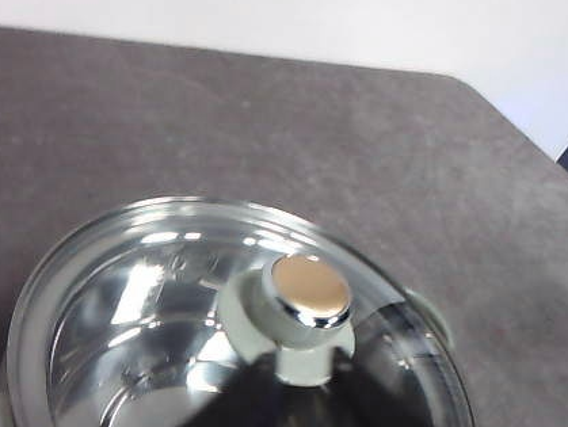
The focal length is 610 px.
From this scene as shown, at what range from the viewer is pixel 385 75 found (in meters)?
1.027

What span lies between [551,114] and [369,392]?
1.418 m

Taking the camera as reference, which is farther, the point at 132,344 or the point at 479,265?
the point at 479,265

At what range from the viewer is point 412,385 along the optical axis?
367 mm

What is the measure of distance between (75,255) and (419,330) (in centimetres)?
21.0

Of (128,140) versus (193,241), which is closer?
(193,241)

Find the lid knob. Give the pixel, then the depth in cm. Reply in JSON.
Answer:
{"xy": [297, 304], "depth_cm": 27.1}

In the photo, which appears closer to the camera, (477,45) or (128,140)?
(128,140)

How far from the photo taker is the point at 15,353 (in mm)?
265

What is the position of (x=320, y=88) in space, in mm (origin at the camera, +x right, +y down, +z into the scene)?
(53, -179, 892)

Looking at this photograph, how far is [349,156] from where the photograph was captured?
77.7 centimetres

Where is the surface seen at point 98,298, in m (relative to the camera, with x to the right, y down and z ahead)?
(-0.102, 0.047, 0.340)

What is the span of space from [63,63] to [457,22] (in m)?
0.653

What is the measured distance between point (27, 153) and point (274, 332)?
1.224 ft

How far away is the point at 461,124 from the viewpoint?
0.994m

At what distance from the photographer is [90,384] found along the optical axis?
353 mm

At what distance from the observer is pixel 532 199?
2.902 feet

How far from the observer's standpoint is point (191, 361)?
0.411 metres
